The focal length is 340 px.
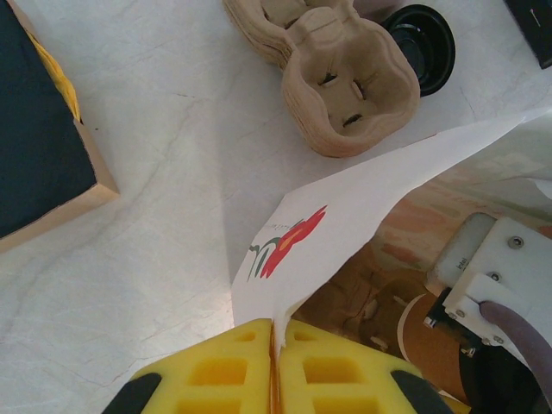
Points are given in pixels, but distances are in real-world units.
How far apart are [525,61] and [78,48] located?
1.687 feet

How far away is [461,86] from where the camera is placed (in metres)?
0.397

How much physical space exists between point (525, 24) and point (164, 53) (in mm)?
431

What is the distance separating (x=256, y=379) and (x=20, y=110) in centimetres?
32.6

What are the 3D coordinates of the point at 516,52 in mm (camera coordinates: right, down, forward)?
(303, -193, 415)

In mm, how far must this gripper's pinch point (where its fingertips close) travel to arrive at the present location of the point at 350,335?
243

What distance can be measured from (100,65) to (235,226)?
0.691ft

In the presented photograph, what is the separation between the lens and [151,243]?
0.323 m

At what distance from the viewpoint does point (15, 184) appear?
0.271m

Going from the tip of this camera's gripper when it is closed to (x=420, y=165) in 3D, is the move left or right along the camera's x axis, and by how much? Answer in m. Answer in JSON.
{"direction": "right", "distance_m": 0.043}

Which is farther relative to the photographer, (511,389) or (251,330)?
(511,389)

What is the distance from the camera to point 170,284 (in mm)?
322

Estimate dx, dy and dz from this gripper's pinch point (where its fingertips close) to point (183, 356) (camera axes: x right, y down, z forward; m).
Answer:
(-0.019, -0.005, -0.024)

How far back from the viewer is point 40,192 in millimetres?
270

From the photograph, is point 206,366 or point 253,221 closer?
point 206,366

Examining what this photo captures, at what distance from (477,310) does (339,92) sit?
0.804 ft

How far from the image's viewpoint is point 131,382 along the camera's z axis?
2.39 inches

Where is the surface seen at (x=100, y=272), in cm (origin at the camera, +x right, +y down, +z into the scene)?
(-15.9, 6.0, 31.3)

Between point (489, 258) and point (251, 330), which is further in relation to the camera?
point (489, 258)

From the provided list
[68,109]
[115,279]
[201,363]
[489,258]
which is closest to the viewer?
[201,363]

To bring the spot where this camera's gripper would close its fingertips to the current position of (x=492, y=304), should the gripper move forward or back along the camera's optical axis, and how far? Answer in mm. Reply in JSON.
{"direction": "forward", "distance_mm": 38}

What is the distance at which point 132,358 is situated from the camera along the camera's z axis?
0.308 m

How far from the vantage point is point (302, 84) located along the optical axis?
27.9 centimetres

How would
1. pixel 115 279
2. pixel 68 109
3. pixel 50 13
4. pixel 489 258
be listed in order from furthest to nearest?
pixel 50 13 → pixel 115 279 → pixel 68 109 → pixel 489 258

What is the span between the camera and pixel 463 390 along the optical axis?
18.5cm

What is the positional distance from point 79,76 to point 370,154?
30.8 cm

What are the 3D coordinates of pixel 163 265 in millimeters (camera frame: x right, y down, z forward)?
(-103, 54, 323)
